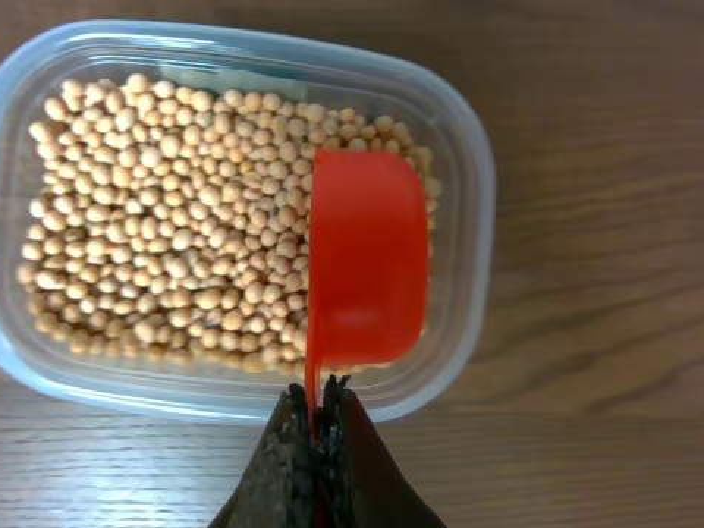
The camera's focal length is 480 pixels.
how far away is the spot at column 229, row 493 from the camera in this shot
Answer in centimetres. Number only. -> 21.3
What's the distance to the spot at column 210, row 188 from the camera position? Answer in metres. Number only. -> 0.159
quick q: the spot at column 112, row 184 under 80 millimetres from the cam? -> no
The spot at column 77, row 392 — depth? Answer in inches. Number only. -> 5.3
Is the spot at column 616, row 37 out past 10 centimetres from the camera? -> yes
